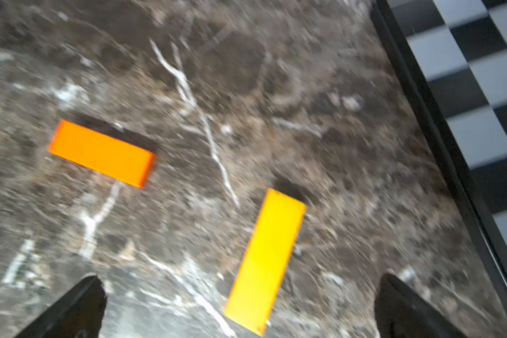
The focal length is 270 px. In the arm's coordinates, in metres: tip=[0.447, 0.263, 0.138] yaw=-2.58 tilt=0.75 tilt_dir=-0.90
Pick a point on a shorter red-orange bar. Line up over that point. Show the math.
Shorter red-orange bar: pixel (92, 150)
Spot straight below the gripper: (251, 251)
Error right in the picture ≈ -0.135 m
Error up in the picture ≈ 0.073 m
Picture right, in the arm's axes = (cos(yaw), sin(yaw)) = (cos(-2.58), sin(-2.58)) = (-0.846, -0.533)
Picture up, in the arm's axes = (-sin(yaw), cos(yaw)) = (0.533, -0.846)
Move = error right × picture right + error up × picture up = -0.135 × (-0.846, -0.533) + 0.073 × (0.533, -0.846) = (0.153, 0.010) m
Goal = tip + move = (0.447, 0.263) + (0.153, 0.010) = (0.600, 0.273) m
Length of the move = √(0.153² + 0.010²) = 0.153 m
Lined up before moving (within 0.02 m)? 0.153 ≥ 0.02, so no
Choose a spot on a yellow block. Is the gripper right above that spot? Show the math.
Yellow block: pixel (271, 245)
Spot straight below the gripper: (251, 251)
Error right in the picture ≈ 0.016 m
Error up in the picture ≈ 0.004 m
Picture right, in the arm's axes = (cos(yaw), sin(yaw)) = (cos(-2.58), sin(-2.58)) = (-0.846, -0.533)
Picture up, in the arm's axes = (-sin(yaw), cos(yaw)) = (0.533, -0.846)
Move = error right × picture right + error up × picture up = 0.016 × (-0.846, -0.533) + 0.004 × (0.533, -0.846) = (-0.011, -0.012) m
Goal = tip + move = (0.447, 0.263) + (-0.011, -0.012) = (0.436, 0.251) m
Length of the move = √((-0.011)² + (-0.012)²) = 0.016 m
Lined up (within 0.02 m)? 0.016 < 0.02, so yes
